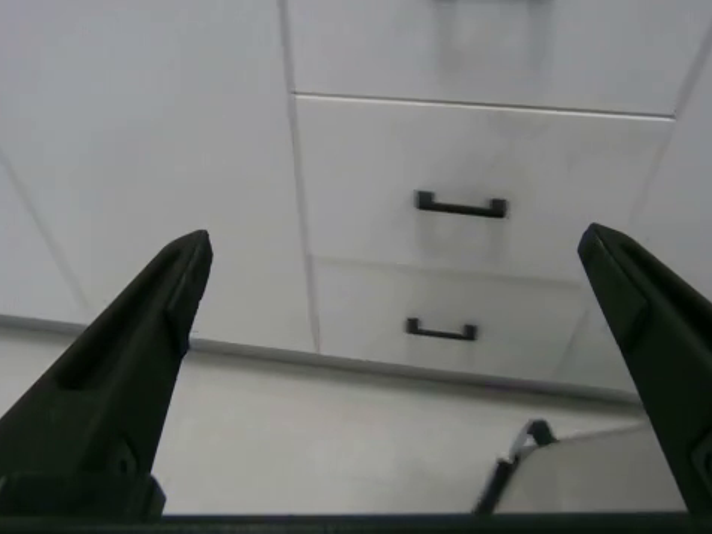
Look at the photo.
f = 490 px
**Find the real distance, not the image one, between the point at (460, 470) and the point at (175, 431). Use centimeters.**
Roughly 47.0 centimeters.

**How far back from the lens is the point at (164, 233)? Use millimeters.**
650 millimeters, roughly.

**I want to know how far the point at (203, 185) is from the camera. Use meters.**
Its depth is about 0.587 meters.

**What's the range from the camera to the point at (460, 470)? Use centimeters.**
The point at (460, 470) sits about 75.6 centimeters away.

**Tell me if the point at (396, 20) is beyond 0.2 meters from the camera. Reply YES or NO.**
YES.

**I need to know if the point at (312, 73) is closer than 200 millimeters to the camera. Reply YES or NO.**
NO.

